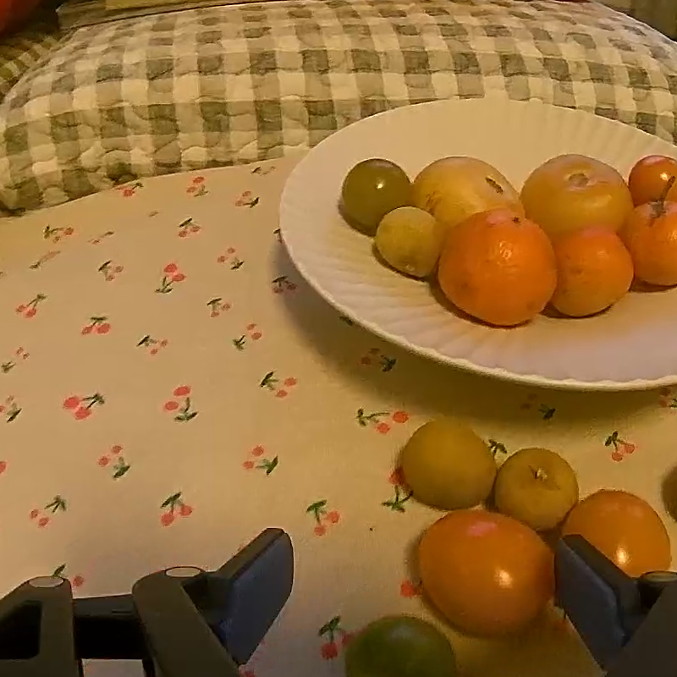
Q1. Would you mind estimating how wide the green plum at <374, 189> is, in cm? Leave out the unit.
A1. 2.9

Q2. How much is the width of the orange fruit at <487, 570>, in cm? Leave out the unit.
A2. 3.7

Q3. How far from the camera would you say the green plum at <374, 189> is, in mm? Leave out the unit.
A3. 234

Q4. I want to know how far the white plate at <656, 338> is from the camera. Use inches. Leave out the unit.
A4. 8.5

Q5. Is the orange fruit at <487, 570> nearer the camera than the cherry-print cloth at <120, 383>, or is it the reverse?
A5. orange fruit

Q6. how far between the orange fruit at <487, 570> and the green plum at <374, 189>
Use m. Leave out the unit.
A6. 0.152

